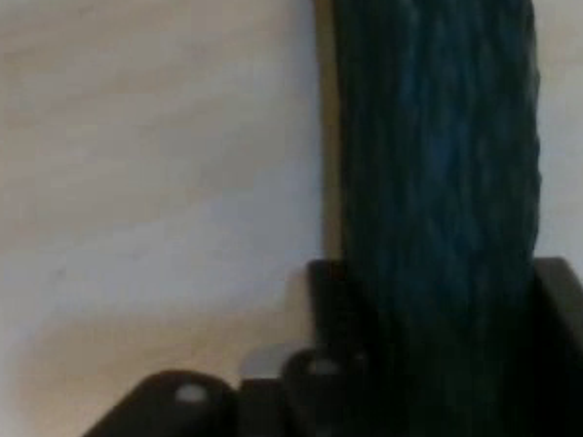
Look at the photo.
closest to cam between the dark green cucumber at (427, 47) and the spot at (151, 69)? the dark green cucumber at (427, 47)
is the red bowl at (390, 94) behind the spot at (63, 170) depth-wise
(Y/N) I can't answer that: there isn't a red bowl in the photo.
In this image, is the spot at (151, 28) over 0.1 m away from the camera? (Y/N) Y
